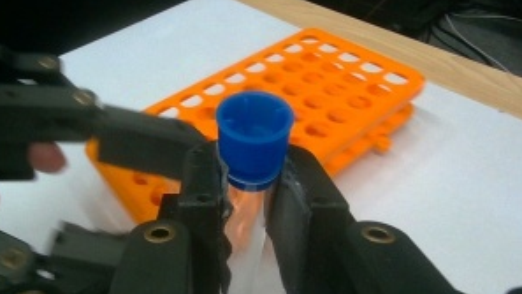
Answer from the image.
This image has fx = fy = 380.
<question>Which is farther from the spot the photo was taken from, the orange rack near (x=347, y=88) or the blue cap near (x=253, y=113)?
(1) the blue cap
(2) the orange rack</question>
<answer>2</answer>
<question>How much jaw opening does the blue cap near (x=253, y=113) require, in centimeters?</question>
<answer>1.3 centimeters.</answer>
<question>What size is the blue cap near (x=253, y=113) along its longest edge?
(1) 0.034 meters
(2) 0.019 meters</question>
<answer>2</answer>
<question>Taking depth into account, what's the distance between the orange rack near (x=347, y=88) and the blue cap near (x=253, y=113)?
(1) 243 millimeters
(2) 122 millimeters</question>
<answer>1</answer>
